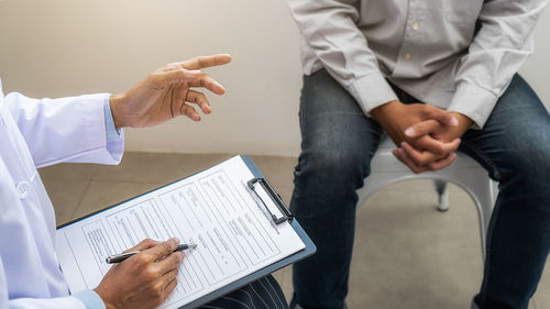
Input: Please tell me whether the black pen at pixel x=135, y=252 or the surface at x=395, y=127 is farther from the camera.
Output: the surface at x=395, y=127
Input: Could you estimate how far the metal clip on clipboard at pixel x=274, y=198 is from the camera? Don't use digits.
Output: four feet
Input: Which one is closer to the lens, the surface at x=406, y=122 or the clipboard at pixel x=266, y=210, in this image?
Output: the clipboard at pixel x=266, y=210
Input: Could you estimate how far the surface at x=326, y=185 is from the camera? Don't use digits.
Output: four feet
